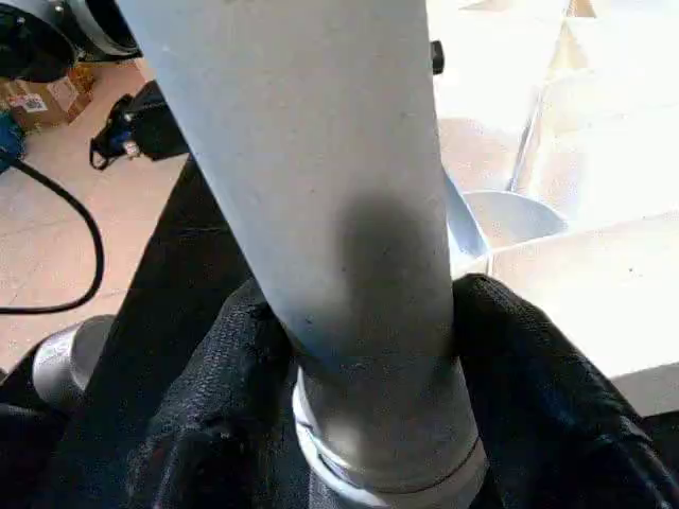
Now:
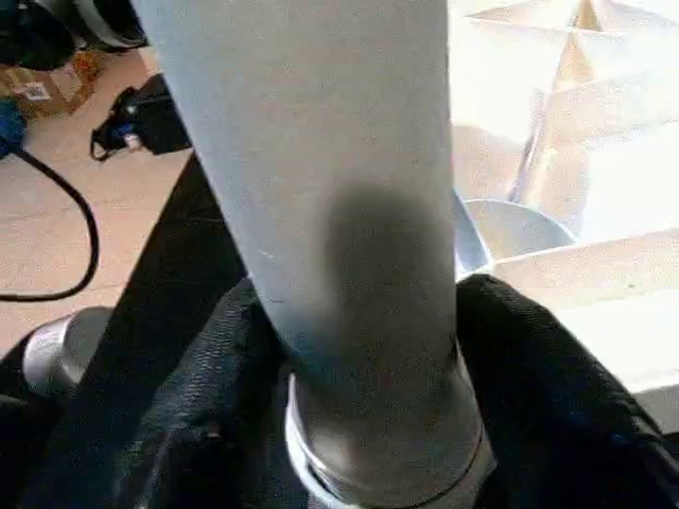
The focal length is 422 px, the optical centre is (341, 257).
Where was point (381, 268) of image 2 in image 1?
moved
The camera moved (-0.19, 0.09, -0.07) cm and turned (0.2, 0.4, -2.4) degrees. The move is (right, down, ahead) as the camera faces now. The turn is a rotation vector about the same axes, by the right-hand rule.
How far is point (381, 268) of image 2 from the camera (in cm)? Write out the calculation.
Same point in image 1: it moved, so can't triangulate
Depth by eye ≈ 7.2 cm
